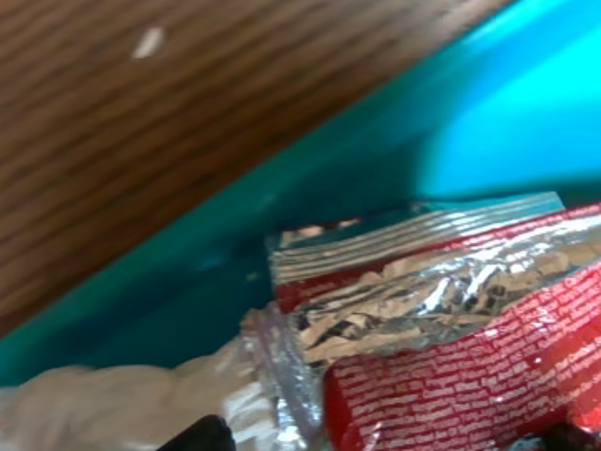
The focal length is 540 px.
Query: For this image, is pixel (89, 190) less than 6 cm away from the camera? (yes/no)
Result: no
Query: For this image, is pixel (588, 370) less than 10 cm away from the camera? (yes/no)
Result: yes
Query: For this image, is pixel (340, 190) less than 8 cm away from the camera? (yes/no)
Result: no
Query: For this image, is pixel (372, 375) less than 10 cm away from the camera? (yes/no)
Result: yes
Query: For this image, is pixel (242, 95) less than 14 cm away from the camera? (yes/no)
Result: yes
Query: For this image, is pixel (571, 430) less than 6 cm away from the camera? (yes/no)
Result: no
